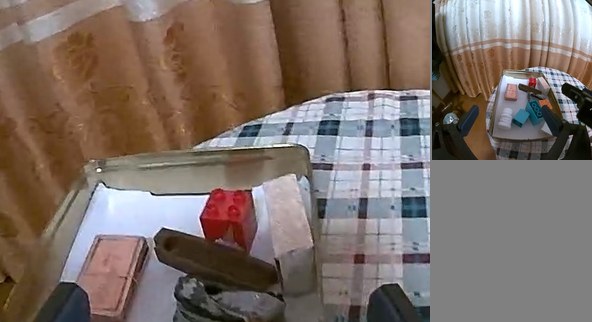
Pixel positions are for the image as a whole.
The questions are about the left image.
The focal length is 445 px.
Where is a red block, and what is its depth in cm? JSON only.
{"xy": [229, 215], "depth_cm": 30.5}
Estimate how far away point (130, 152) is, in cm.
75.9
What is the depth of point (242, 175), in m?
0.374
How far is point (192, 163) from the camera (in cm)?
37.8
